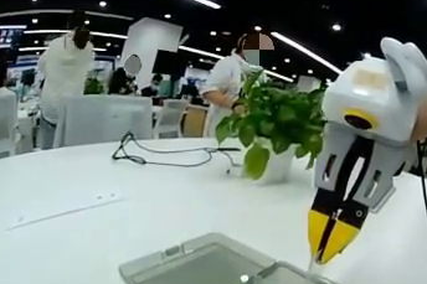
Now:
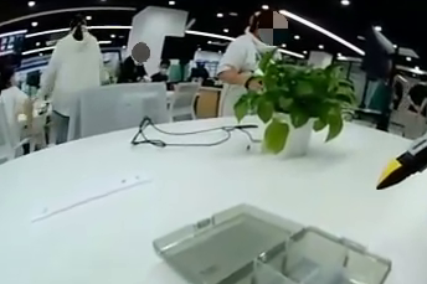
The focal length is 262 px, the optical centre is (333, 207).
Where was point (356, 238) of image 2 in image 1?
[330, 275]
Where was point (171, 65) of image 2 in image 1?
[163, 80]
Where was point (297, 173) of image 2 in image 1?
[275, 200]
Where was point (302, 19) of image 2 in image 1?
[293, 42]
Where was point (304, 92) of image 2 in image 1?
[286, 117]
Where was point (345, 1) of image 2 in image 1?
[337, 26]
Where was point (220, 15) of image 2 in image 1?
[213, 33]
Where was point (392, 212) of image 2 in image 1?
[371, 245]
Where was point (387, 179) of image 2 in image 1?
moved
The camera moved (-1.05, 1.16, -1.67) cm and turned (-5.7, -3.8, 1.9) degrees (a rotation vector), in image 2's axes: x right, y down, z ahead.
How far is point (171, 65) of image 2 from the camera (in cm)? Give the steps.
Match in image 1: (163, 80)
Lens distortion: too large to triangulate
Depth by eye ≈ 283.1 cm
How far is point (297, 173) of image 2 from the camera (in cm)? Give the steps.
Match in image 1: (275, 200)
Lens distortion: small
With the camera's turn undone = (275, 200) rotated by (5.7, 3.8, -1.9) degrees = (292, 176)
Disparity in x = 292 - 297 = -5 px, too small to triangulate
Depth by eye ≈ 64.2 cm
